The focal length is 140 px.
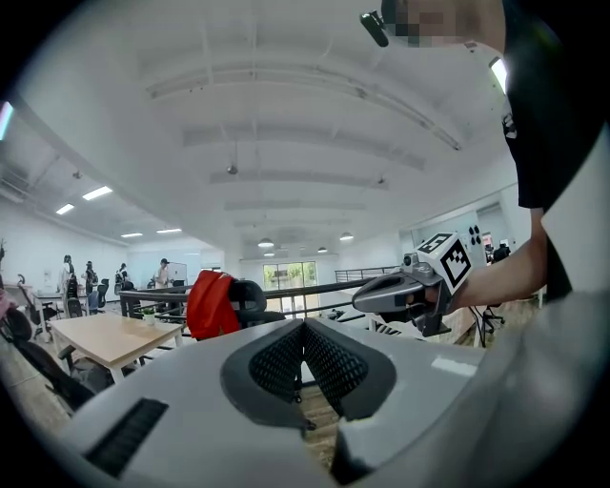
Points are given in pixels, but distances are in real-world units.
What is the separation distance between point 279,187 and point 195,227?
8.333 feet

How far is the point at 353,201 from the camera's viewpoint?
16.696ft

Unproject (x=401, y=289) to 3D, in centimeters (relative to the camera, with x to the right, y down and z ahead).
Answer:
(15.0, 6.8, 19.1)

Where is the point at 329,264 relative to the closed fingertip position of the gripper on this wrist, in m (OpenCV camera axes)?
(1.257, 0.930, 6.977)

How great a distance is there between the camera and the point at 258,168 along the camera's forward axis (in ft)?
10.075

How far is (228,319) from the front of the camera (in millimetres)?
482

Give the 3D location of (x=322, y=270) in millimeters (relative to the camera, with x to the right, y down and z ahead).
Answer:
(916, 1247, 6965)

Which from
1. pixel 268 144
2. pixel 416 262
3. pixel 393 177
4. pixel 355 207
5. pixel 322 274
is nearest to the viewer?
pixel 416 262

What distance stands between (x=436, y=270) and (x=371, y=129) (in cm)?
341.3

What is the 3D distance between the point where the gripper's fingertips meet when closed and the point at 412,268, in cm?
20.9

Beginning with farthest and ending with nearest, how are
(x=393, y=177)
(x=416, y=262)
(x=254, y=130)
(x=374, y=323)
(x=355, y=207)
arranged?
(x=355, y=207) → (x=393, y=177) → (x=254, y=130) → (x=374, y=323) → (x=416, y=262)

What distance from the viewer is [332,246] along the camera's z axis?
734.4 cm

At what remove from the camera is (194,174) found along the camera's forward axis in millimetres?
2797

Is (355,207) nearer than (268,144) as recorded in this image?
No

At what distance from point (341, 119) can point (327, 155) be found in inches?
37.72

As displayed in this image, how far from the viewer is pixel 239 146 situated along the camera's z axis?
2460 millimetres

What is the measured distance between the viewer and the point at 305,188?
13.548 ft

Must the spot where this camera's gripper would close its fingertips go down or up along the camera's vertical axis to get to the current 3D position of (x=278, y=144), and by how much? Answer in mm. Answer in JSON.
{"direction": "up", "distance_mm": 2124}

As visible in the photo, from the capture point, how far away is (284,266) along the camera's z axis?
22.462 ft

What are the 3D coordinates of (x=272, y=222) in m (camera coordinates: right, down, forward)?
(-1.267, -0.890, 5.628)

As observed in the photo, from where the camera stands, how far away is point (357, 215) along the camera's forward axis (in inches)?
236.57

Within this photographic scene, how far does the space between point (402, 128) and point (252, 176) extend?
145.29 inches

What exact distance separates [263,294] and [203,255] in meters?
6.440

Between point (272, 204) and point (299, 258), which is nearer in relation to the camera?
point (272, 204)

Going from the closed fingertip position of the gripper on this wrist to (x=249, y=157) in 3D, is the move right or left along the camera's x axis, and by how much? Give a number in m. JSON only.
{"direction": "left", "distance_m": 1.218}

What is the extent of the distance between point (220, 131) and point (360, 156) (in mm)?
3098

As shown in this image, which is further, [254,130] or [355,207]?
[355,207]
